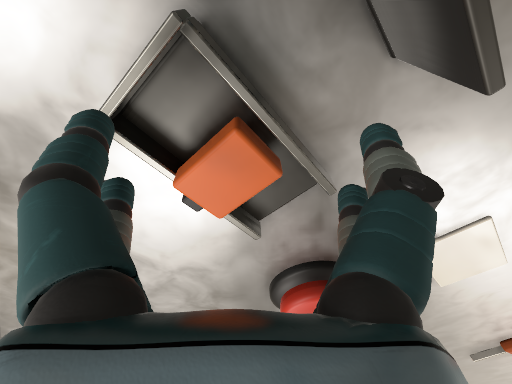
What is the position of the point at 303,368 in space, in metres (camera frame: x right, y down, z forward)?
(0.006, 0.022, 0.030)

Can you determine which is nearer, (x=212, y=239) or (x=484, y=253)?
(x=212, y=239)

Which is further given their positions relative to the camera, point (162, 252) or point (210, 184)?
point (162, 252)

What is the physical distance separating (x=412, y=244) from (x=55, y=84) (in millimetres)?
260

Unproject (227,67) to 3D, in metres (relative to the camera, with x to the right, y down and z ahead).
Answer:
(-0.019, -0.082, 0.157)

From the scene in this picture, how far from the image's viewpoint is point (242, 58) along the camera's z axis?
0.186m

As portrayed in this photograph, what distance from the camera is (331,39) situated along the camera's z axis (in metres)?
0.180

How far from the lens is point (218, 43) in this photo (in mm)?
179

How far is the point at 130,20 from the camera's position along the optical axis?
16.9 centimetres

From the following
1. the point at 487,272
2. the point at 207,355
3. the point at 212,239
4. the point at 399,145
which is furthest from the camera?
the point at 487,272

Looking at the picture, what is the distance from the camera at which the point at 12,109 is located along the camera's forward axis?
0.204 meters

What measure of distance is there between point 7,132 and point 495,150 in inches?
18.58

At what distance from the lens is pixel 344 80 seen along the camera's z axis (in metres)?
0.199

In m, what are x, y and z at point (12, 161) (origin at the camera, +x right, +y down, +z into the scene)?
(-0.239, -0.030, 0.235)

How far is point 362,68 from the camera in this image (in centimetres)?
19.4

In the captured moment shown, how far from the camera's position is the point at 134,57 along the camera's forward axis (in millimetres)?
183

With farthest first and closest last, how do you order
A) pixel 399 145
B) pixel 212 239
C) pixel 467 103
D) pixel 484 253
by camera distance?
1. pixel 484 253
2. pixel 212 239
3. pixel 467 103
4. pixel 399 145

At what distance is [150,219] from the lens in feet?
0.957

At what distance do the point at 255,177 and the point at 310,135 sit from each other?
0.079m

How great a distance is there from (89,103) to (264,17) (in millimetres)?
158

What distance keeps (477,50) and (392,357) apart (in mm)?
131

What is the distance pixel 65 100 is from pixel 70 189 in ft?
0.639
